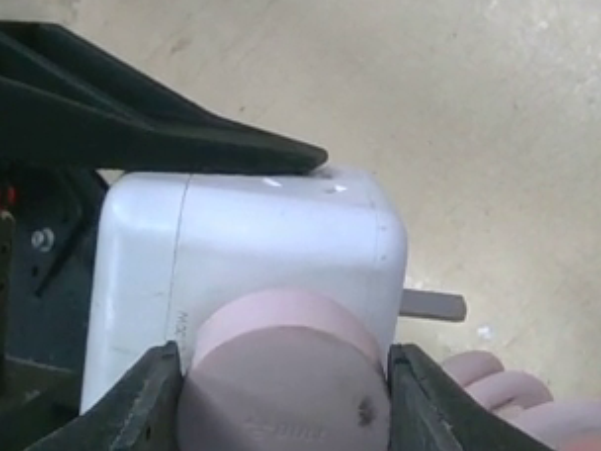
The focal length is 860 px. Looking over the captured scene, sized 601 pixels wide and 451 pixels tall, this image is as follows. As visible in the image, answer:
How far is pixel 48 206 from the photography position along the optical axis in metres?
0.513

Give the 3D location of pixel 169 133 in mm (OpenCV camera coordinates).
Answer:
(-26, -18, 169)

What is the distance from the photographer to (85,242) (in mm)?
501

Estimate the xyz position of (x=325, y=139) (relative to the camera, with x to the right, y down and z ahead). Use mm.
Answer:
(12, -42, 410)

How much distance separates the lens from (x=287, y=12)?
0.427 m

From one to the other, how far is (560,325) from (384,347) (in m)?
0.200

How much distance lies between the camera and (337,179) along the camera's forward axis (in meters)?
0.184

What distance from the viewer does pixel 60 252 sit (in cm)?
50.3

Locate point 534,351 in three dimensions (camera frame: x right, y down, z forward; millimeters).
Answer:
(93, 49, 344)

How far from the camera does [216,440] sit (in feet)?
0.456

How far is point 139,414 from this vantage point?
10.2 centimetres

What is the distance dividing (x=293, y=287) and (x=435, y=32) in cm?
25.0

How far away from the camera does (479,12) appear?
0.363 metres

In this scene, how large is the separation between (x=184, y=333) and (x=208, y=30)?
32.7 cm

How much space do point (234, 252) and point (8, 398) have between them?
0.267 ft

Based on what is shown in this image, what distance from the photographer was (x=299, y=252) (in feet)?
0.511

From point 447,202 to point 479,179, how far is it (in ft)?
0.058
